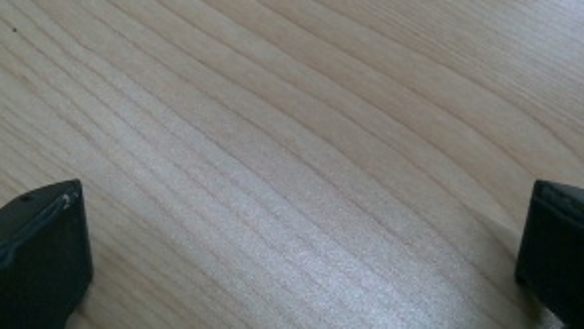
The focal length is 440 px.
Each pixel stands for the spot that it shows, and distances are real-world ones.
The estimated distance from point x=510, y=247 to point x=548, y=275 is 2.3 cm.
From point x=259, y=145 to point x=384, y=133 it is 3.2 cm.
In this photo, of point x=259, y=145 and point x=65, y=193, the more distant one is point x=259, y=145.
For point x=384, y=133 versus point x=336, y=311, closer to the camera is point x=336, y=311.
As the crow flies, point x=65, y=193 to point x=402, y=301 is 7.2 cm.
